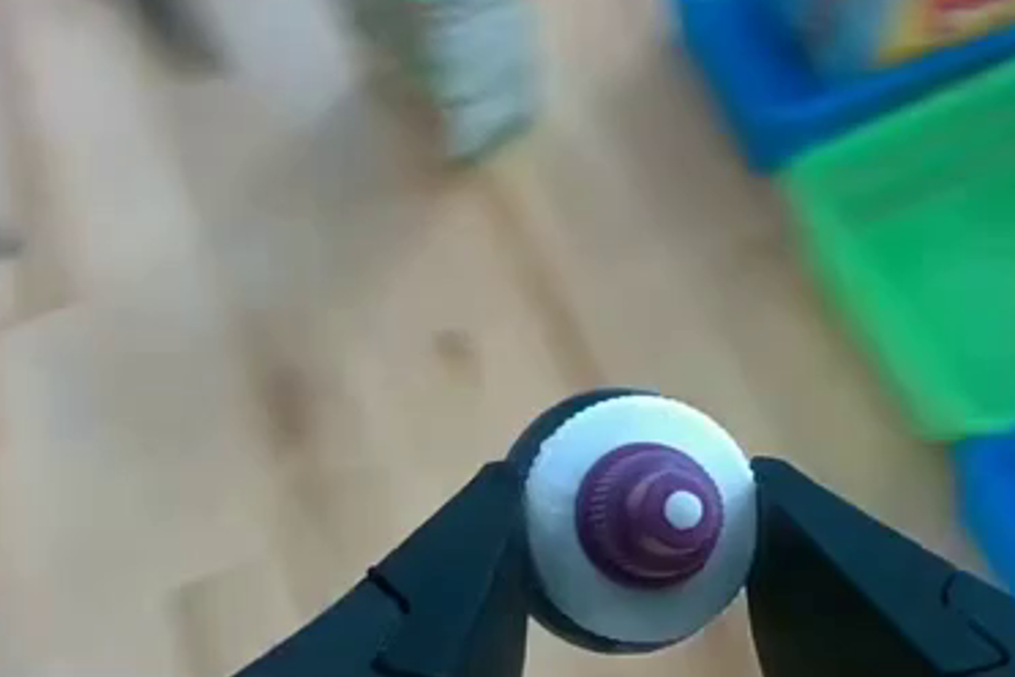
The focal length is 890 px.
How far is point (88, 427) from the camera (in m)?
0.336
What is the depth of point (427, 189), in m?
0.373
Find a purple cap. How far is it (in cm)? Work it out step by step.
Position in the image: (648, 509)
Opposite edges: (577, 514), (721, 514)
Span in pixels = 721 - 577 = 144 px
Real span: about 1.5 cm
Depth = focal length * real span / span in pixels = 890 * 1.5 / 144 = 9.3 cm
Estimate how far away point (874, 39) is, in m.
0.323
